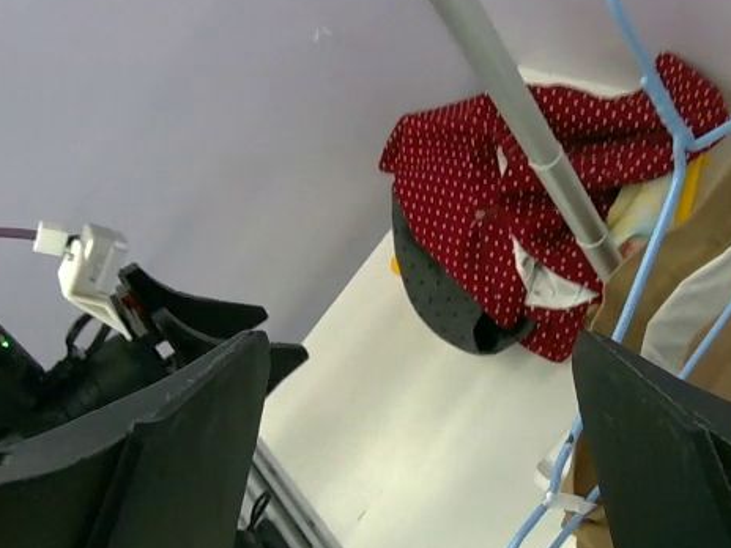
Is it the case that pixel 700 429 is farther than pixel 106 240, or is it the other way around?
pixel 106 240

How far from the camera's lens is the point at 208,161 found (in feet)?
2.687

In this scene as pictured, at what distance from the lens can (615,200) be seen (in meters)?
0.639

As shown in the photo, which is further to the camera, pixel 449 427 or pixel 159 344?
pixel 449 427

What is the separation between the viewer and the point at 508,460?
0.671m

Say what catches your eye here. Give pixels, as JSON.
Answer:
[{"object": "blue hanger", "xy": [678, 123]}]

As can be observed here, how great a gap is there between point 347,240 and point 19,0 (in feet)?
1.704

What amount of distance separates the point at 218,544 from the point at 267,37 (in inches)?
30.20

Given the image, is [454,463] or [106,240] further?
[454,463]

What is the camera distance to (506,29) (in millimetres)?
905

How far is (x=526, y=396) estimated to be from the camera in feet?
2.276

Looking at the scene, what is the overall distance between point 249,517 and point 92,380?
1.584 ft

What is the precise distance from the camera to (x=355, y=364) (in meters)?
0.876

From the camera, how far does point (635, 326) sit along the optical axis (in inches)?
16.40

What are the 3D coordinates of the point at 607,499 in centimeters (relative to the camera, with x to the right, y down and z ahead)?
(4.8, 4.5, 11.9)

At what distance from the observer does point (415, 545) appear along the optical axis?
69.1cm

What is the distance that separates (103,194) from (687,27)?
2.292 feet

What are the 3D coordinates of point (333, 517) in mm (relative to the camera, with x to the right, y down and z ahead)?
(-39, 301, 776)
